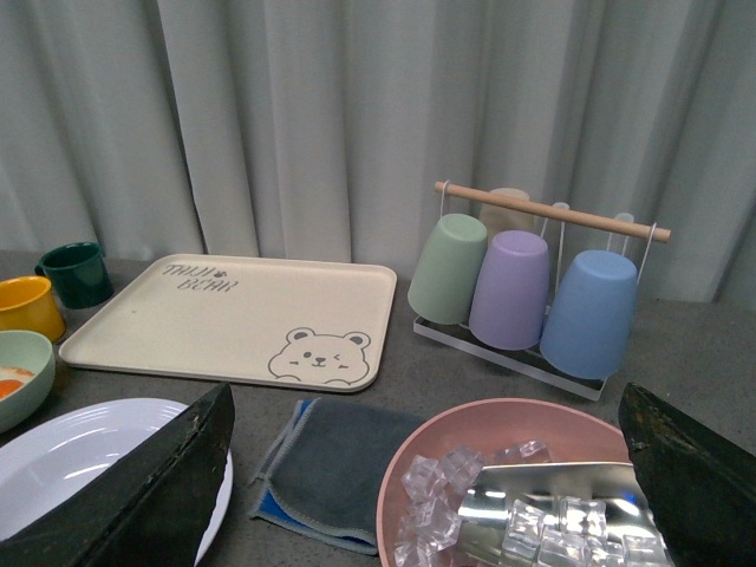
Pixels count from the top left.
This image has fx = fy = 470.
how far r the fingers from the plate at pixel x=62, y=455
Approx. 43.0 centimetres
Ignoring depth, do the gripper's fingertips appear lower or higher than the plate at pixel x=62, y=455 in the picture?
Higher
